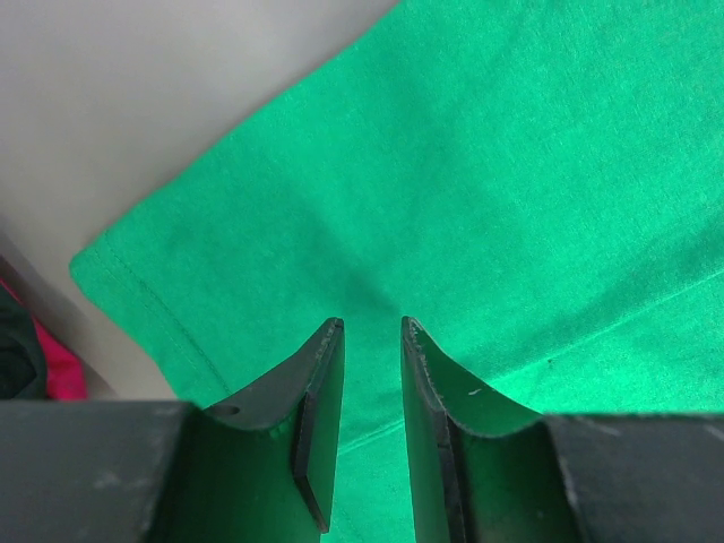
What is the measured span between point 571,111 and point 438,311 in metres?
0.078

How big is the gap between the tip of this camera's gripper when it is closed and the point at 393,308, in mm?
16

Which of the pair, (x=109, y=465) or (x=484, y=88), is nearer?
(x=109, y=465)

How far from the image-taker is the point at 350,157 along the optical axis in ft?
0.478

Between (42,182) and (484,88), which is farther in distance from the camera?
(42,182)

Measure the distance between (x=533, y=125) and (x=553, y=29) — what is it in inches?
1.06

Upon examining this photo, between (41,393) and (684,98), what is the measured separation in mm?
233

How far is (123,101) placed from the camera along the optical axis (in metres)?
0.153

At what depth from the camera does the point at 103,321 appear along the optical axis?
18.3 centimetres

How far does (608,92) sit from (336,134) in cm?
8.4

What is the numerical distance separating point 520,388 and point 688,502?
144 millimetres

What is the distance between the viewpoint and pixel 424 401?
8.2 cm

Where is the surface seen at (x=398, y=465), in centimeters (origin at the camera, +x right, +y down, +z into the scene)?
(1.3, 8.2, 18.6)

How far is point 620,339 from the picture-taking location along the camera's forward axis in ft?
0.511

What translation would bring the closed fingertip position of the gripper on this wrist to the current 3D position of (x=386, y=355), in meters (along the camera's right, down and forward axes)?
(0.006, 0.013, 0.020)

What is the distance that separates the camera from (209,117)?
0.496 ft

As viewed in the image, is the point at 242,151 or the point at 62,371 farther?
the point at 62,371

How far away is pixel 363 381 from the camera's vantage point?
0.570ft

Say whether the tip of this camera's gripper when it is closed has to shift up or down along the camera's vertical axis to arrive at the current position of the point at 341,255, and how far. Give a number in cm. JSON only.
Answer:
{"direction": "up", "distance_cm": 2.5}

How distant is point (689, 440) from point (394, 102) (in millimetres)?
126

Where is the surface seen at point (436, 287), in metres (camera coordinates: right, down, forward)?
(0.024, 0.006, 0.157)

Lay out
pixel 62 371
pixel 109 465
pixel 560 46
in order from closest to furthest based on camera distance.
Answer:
1. pixel 109 465
2. pixel 560 46
3. pixel 62 371

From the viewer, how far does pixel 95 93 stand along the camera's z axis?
0.504 ft

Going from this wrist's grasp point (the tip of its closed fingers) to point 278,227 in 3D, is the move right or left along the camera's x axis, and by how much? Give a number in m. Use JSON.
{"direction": "left", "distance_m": 0.033}

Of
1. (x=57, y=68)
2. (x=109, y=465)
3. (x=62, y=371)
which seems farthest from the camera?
(x=62, y=371)

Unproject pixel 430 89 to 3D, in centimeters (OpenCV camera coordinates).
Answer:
(1.9, -5.7, 13.7)

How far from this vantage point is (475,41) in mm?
131
